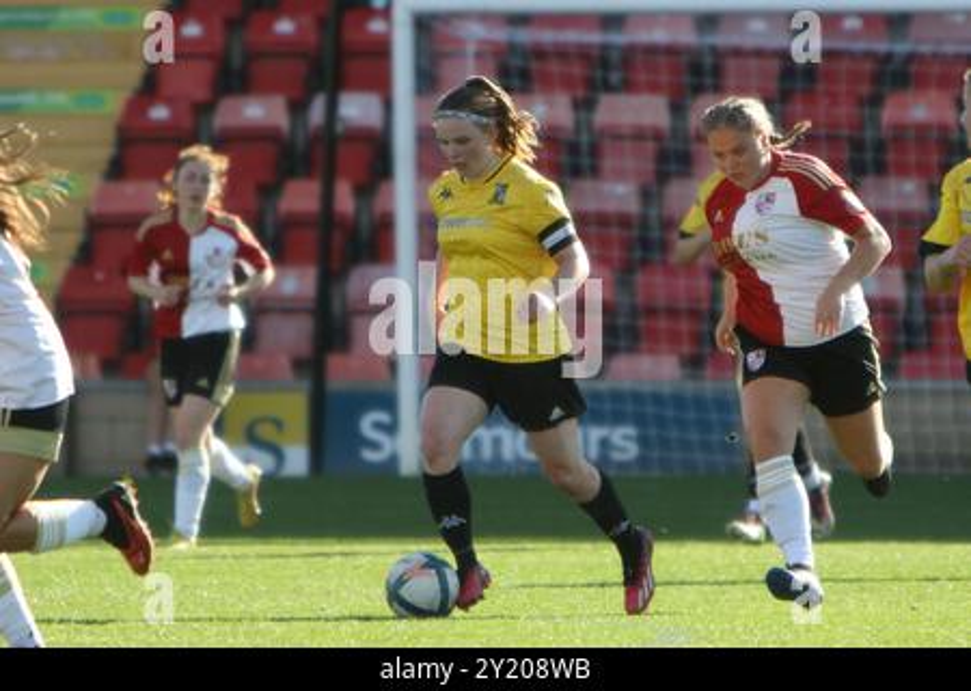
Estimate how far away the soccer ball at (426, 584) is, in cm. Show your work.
Opposite edges: (384, 584), (459, 584)
Physical size ≈ 25.5 cm
Apparent size = 459 - 384 = 75 px
Focal length ≈ 2400 px
Depth = focal length · physical size / apparent size = 2400 · 25.5 / 75 = 816.0 cm
